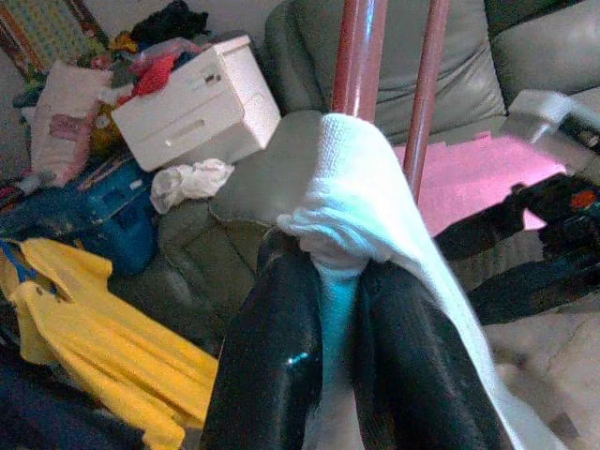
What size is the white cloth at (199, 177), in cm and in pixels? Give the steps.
True span ~ 24.5 cm
Endpoints: (150, 196), (232, 166)
Span in the image = sqrt((232 - 150)**2 + (196 - 166)**2) = 87 px
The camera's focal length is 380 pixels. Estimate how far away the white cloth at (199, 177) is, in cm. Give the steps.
Depth = focal length * true span / span in the image = 380 * 24.5 / 87 = 107.0 cm
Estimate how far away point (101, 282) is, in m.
0.879
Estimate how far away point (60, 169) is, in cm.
114.4
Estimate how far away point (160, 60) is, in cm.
99.3
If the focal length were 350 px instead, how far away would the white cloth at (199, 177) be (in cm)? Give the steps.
Depth = focal length * true span / span in the image = 350 * 24.5 / 87 = 98.6 cm
